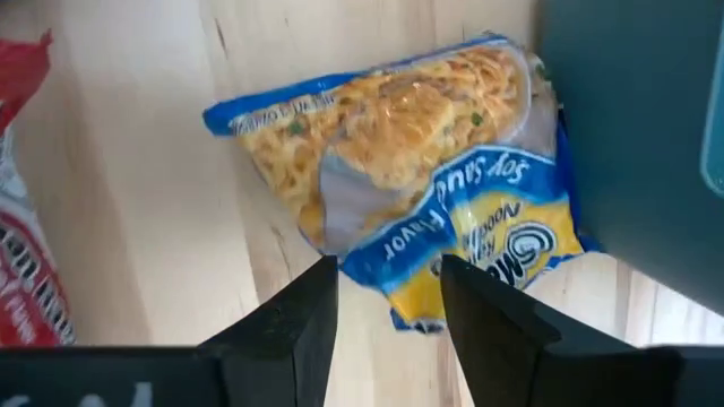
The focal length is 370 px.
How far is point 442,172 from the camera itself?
0.120 meters

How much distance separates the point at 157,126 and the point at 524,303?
0.127 m

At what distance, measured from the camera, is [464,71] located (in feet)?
0.414

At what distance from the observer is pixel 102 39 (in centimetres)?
11.8

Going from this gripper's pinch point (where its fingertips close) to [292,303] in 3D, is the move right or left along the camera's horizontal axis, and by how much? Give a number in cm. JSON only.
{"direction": "left", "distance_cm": 2.4}

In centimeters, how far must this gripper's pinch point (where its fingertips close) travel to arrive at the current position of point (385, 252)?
1.0

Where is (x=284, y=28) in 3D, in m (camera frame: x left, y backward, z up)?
(0.028, -0.136, 0.066)

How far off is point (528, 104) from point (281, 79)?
0.092 m

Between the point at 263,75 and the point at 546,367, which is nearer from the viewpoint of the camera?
the point at 546,367

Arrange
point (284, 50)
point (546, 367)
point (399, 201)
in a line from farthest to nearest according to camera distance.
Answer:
point (284, 50), point (399, 201), point (546, 367)

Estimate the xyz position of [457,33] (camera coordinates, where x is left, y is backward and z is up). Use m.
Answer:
(-0.043, -0.160, 0.075)

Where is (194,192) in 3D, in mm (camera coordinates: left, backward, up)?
(62, -137, 5)

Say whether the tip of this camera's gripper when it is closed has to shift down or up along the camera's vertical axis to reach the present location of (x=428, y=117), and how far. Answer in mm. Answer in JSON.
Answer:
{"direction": "up", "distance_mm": 47}

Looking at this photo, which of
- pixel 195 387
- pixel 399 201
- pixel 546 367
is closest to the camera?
pixel 195 387

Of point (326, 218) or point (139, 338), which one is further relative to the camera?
point (139, 338)

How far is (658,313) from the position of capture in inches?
9.67

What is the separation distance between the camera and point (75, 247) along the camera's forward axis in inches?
5.00

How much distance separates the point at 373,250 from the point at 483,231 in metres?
0.041

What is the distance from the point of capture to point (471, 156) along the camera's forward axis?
4.87 inches

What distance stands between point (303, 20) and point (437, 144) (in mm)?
70

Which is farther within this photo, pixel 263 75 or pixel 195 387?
pixel 263 75

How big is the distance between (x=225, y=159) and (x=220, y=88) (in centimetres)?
2.6

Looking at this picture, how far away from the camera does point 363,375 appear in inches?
7.05

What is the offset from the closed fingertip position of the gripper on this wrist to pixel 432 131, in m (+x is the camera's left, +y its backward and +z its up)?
(-0.013, -0.010, 0.042)

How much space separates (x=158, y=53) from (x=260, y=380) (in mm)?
121

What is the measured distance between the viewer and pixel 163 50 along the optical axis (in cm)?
12.4

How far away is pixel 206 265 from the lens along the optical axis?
0.470ft
